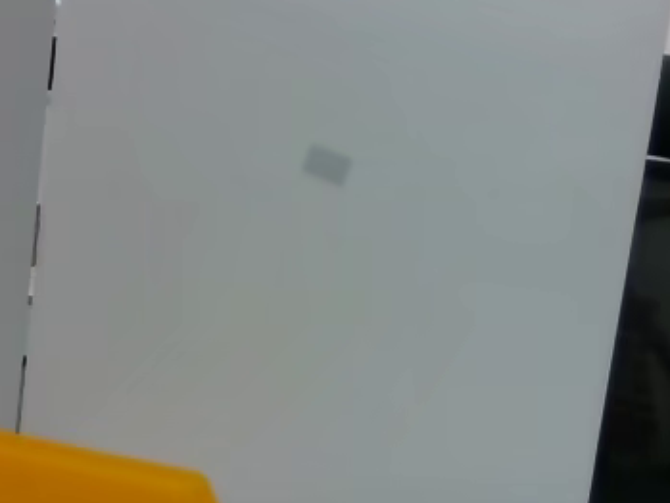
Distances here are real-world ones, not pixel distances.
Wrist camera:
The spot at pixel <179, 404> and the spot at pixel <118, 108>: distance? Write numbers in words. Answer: twenty-one centimetres
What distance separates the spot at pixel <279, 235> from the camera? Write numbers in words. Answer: seventy-nine centimetres
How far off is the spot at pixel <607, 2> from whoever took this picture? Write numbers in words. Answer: seventy-six centimetres
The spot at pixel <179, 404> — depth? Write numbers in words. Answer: eighty-one centimetres
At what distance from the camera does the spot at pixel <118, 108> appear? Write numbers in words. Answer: seventy-eight centimetres
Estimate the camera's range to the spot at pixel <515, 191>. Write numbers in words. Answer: seventy-eight centimetres
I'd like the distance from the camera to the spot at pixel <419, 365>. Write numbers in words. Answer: seventy-nine centimetres
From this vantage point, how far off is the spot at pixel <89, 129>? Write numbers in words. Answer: seventy-nine centimetres
